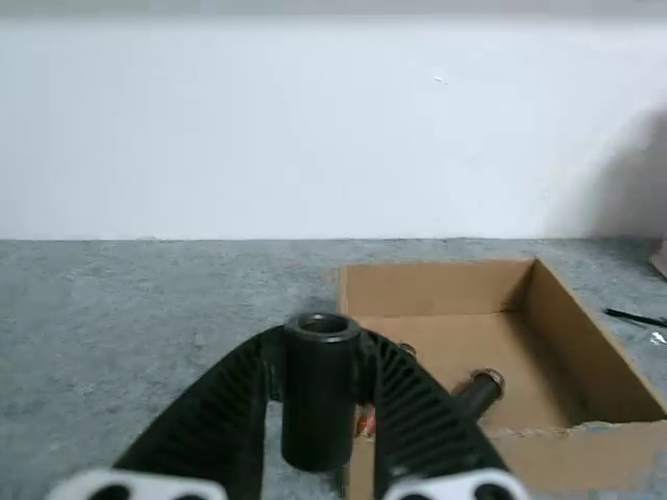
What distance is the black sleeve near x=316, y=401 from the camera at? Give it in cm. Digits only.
11.4
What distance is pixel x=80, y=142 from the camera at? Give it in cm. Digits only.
44.0
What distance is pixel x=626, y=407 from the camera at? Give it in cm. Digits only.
24.5
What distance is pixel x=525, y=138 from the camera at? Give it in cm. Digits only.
44.2
